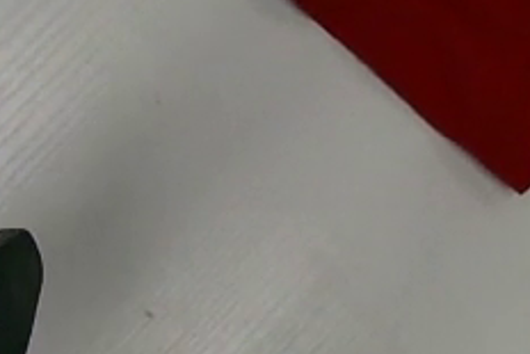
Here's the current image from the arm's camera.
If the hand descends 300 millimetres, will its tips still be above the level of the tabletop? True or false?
False

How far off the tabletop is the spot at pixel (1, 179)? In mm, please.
0 millimetres

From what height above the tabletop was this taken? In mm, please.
303 millimetres

